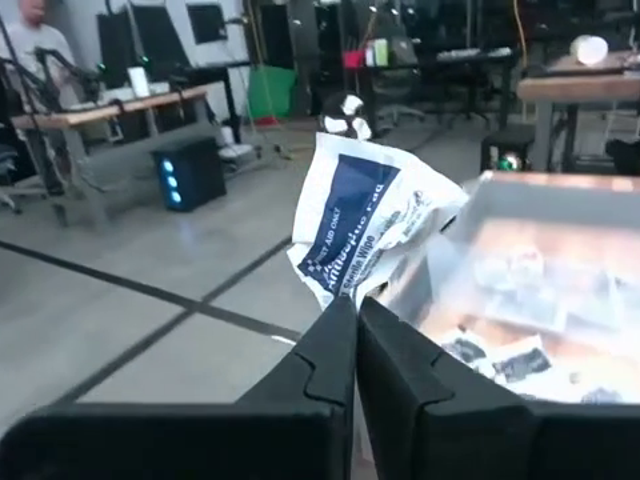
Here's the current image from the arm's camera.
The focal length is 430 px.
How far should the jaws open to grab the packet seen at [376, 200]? around 0.050 m
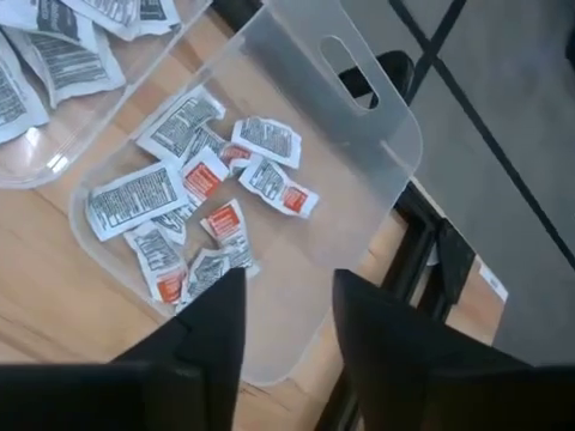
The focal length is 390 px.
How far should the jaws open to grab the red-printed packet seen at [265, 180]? around 0.025 m
